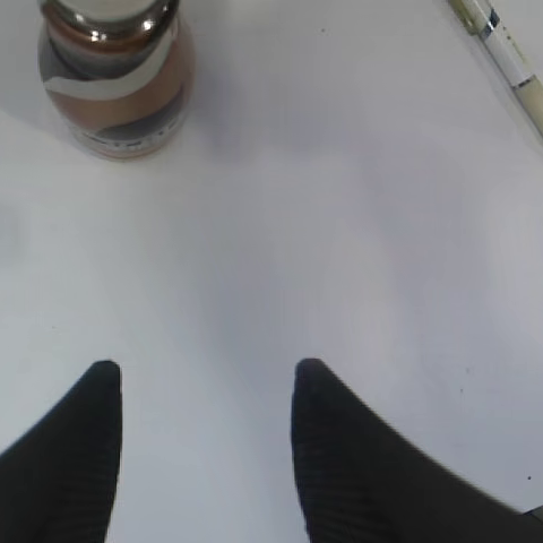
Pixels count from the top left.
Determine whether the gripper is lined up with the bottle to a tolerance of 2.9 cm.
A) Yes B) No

B

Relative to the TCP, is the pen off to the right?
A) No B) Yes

B

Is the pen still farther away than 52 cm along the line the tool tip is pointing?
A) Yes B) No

B

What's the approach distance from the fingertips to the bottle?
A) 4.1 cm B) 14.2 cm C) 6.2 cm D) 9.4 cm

C

